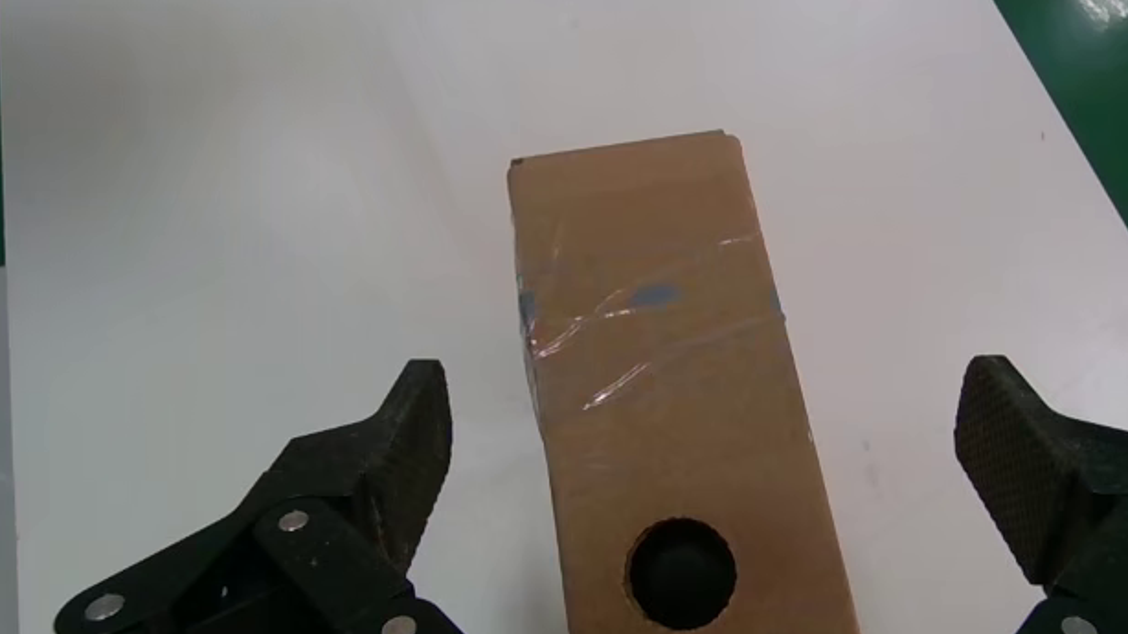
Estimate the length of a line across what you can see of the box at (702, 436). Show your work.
Real size ≈ 5.0 cm
Endpoints: (548, 460), (808, 420)
Size in pixels = √((808 - 548)² + (460 - 420)²) = 263 px
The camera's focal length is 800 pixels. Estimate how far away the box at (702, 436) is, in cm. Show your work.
Depth = focal length · real size / size in pixels = 800 · 5.0 / 263 = 15.2 cm
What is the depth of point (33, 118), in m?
0.46
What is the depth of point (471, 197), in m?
0.45
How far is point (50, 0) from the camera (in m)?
0.49
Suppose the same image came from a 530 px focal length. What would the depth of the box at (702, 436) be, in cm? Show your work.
Depth = focal length · real size / size in pixels = 530 · 5.0 / 263 = 10.1 cm
